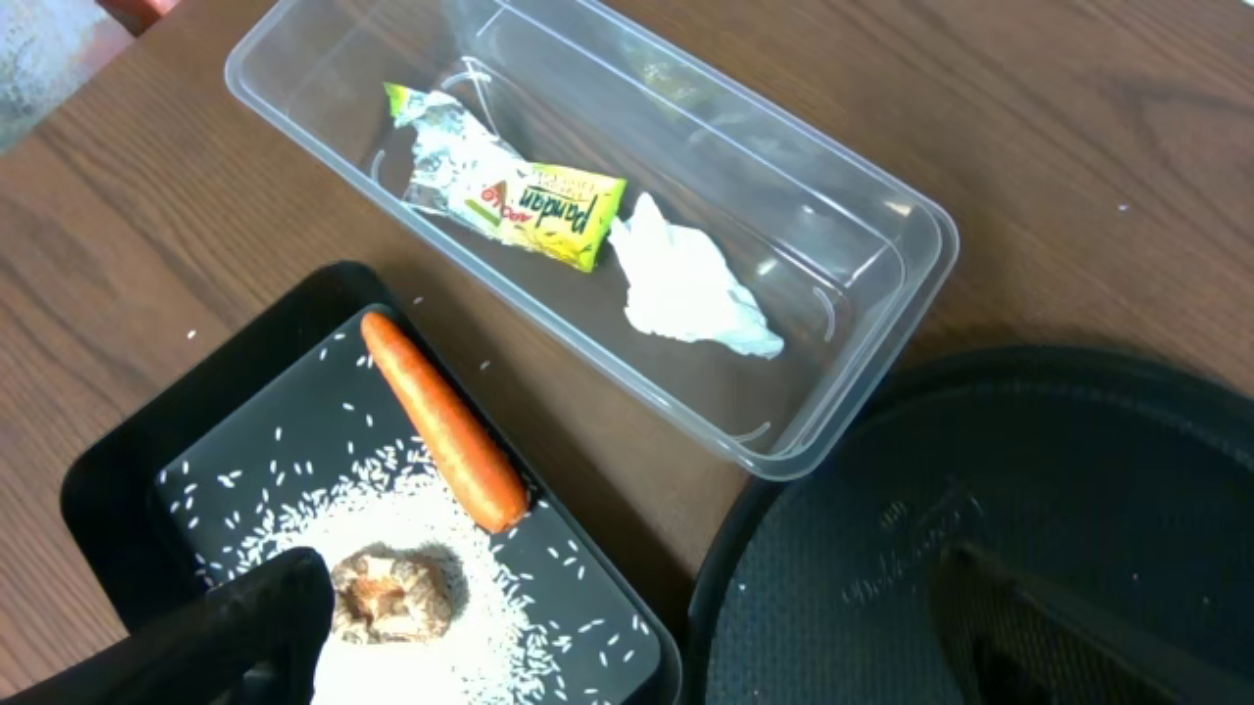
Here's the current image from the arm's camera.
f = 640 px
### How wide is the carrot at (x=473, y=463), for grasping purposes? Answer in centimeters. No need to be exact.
about 3cm

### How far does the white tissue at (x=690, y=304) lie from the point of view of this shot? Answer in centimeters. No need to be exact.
about 31cm

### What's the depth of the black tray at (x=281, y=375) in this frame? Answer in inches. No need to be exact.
about 14in

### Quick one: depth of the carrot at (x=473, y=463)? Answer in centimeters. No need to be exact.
about 31cm

